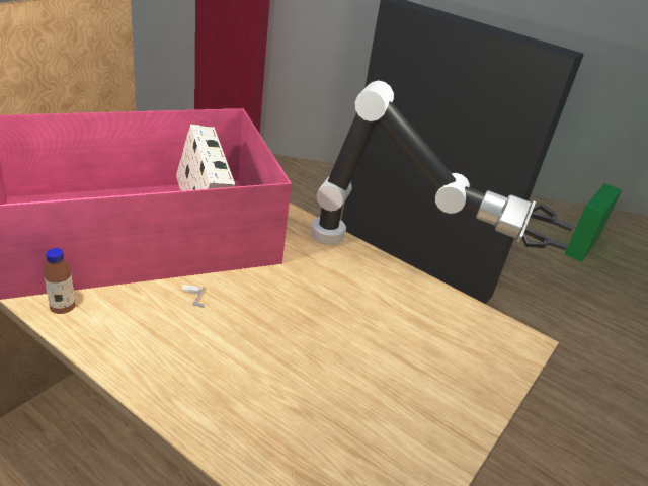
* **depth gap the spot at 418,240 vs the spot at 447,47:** 0.5 metres
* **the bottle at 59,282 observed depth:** 1.2 metres
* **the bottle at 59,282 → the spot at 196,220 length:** 0.3 metres
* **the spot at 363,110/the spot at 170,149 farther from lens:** the spot at 170,149
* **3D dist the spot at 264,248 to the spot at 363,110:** 0.4 metres
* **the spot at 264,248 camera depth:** 1.4 metres
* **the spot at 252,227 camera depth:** 1.3 metres
